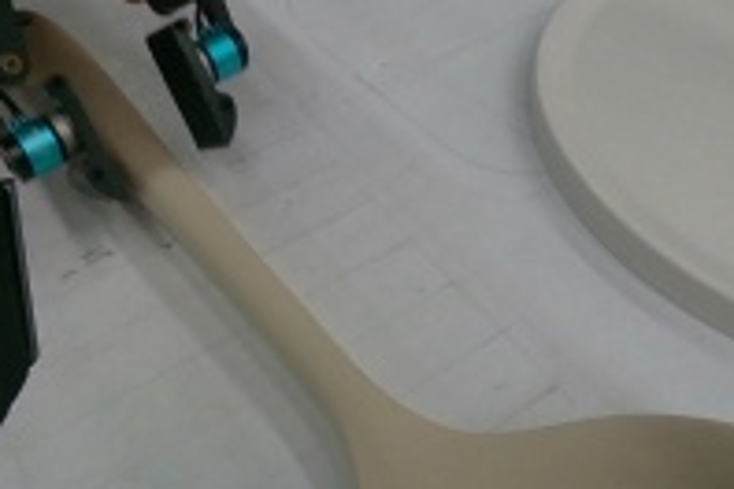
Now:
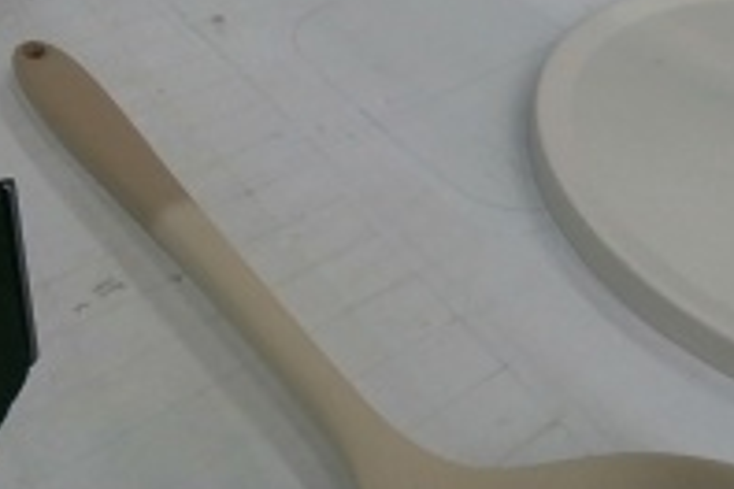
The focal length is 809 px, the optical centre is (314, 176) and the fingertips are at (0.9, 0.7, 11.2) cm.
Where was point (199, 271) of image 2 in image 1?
[190, 240]
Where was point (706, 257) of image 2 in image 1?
[710, 219]
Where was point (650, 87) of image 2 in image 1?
[654, 48]
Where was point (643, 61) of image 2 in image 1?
[647, 22]
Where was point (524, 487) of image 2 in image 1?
[520, 452]
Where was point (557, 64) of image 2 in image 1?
[559, 27]
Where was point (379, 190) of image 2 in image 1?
[374, 156]
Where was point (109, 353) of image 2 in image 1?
[96, 321]
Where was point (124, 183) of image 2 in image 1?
[114, 152]
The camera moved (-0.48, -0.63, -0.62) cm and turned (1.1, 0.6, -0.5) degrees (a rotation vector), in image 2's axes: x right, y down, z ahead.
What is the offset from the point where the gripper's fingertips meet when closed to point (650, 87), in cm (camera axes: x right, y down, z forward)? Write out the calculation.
In image 1: (654, 48)
Lens distortion: small
Without the rotation = (654, 48) rotated by (-1.1, -0.6, 0.5) degrees = (644, 67)
Shift in y = 67 - 87 = -20 px
Pixels from centre = 67 - 176 = -109 px
Depth = (focal length * move down - pixels from centre * move ahead) / shift = (809 * (-0.63) - (-109) * (-0.62)) / (-20) = (-509.67 - 67.58) / (-20) = -577.25 / (-20) = 28.9 cm
Right of the camera = (x - centre x) * depth / focal length = (650 - 314) * 28.9 / 809 = 12.0 cm
Down from the camera = (y - centre y) * depth / focal length = (87 - 176) * 28.9 / 809 = -3.2 cm
Offset = (right, down, depth) - fingertips = (12.0, -3.2, 28.9) - (0.9, 0.7, 11.2) = (11.1, -3.9, 17.7) cm
If I closed now, would that point be between the fingertips? no
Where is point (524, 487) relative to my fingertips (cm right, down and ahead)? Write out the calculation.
In image 1: (520, 452)
Lens distortion: small
Without the rotation = (520, 452) rotated by (-1.1, -0.6, 0.5) degrees = (510, 470)
Shift in y = 470 - 487 = -17 px
Pixels from centre = 470 - 176 = 294 px
Depth = (focal length * move down - pixels from centre * move ahead) / shift = (809 * (-0.63) - 294 * (-0.62)) / (-17) = (-509.67 - (-182.28)) / (-17) = -327.39 / (-17) = 19.3 cm
Right of the camera = (x - centre x) * depth / focal length = (524 - 314) * 19.3 / 809 = 5.0 cm
Down from the camera = (y - centre y) * depth / focal length = (487 - 176) * 19.3 / 809 = 7.4 cm
Offset = (right, down, depth) - fingertips = (5.0, 7.4, 19.3) - (0.9, 0.7, 11.2) = (4.1, 6.7, 8.1) cm
If I closed now, would that point be between the fingertips? no
